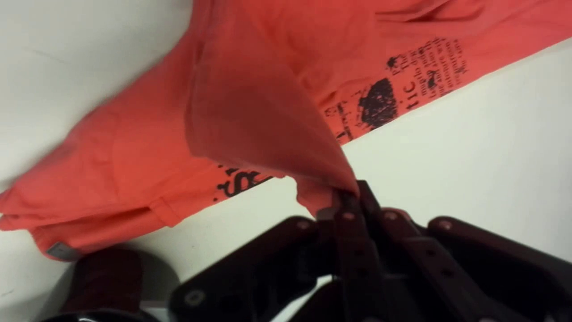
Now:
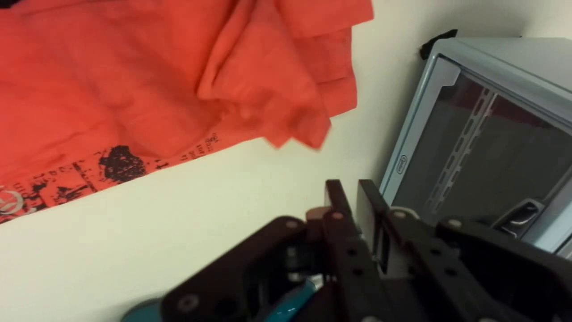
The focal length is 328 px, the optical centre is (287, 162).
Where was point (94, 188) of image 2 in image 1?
[351, 135]
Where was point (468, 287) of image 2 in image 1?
on the gripper
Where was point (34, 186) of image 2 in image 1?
hidden
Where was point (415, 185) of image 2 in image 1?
out of view
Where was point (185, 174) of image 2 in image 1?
[426, 120]
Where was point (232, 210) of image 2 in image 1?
[465, 169]
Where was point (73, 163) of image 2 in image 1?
[338, 105]
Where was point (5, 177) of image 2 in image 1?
hidden
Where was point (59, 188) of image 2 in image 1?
hidden
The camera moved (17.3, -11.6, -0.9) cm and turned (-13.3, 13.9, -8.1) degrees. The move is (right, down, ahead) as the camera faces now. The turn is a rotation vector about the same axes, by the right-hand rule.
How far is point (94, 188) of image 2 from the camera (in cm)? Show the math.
Same point in image 1: (351, 135)
Lens distortion: small
Without the rotation = (351, 135) rotated by (13.3, -13.9, 8.1) degrees = (280, 61)
Shift in x = 280 - 94 = 186 px
Pixels from centre = 280 - 287 = -7 px
Depth = (focal length × move right - pixels from centre × move ahead) / shift = (328 × 17.3 - (-7) × (-0.9)) / 186 = (5674.4 - 6.3) / 186 = 5668.1 / 186 = 30.5 cm
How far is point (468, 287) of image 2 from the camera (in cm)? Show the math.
Same point in image 1: it moves with the camera, so can't triangulate
Depth by eye ≈ 8.2 cm
